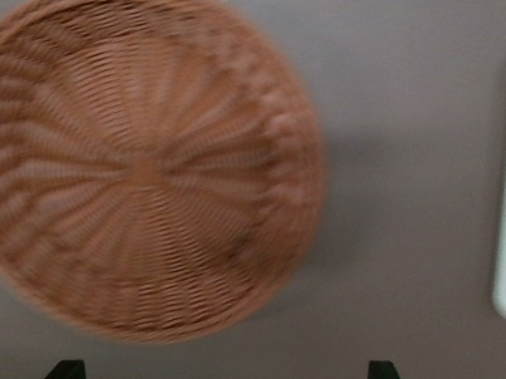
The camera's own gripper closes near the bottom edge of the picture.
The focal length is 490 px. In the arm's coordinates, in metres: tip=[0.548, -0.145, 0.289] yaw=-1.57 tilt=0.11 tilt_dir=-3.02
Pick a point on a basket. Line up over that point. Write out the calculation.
Basket: pixel (136, 157)
Spot straight below the gripper: (246, 188)
Error right in the picture ≈ -0.094 m
Error up in the picture ≈ 0.028 m
Picture right, in the arm's axes = (cos(yaw), sin(yaw)) = (cos(-1.57), sin(-1.57)) = (0.001, -1.000)
Picture up, in the arm's axes = (-sin(yaw), cos(yaw)) = (1.000, 0.001)
Move = error right × picture right + error up × picture up = -0.094 × (0.001, -1.000) + 0.028 × (1.000, 0.001) = (0.028, 0.094) m
Goal = tip + move = (0.548, -0.145) + (0.028, 0.094) = (0.576, -0.051) m
Length of the move = √(0.028² + 0.094²) = 0.098 m
Lined up already (within 0.02 m)? 0.098 ≥ 0.02, so no
